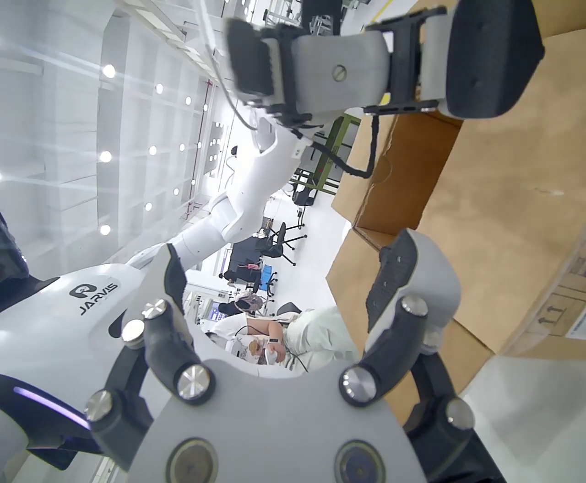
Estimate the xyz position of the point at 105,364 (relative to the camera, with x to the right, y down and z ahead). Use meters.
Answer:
(-0.244, 0.184, 0.287)

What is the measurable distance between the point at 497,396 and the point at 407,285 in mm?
346

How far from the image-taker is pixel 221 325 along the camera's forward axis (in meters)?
1.141

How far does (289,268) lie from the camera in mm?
3909

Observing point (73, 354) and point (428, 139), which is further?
point (428, 139)

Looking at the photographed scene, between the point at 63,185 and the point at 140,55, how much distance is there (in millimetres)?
3102

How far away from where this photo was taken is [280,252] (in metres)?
3.651

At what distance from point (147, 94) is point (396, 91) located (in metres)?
6.367

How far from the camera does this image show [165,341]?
2.56 inches

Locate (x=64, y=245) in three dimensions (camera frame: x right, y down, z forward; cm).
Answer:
(-422.3, 26.6, 403.9)

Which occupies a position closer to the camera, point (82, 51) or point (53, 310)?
point (53, 310)

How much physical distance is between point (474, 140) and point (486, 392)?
32.2 cm

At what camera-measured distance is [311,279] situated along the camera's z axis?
281.8 centimetres

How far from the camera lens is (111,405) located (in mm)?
56

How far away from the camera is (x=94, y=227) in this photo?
4.571 meters

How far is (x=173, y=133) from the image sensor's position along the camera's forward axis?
5830 millimetres

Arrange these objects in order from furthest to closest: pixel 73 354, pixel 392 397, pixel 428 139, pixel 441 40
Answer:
pixel 428 139, pixel 73 354, pixel 392 397, pixel 441 40

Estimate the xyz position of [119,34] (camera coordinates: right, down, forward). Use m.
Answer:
(-3.207, -3.899, 3.938)

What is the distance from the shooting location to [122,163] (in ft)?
15.176

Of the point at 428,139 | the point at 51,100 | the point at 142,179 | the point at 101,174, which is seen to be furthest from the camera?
the point at 142,179

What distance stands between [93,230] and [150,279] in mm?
5978

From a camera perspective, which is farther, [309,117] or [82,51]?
[82,51]

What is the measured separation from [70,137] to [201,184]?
3502 millimetres
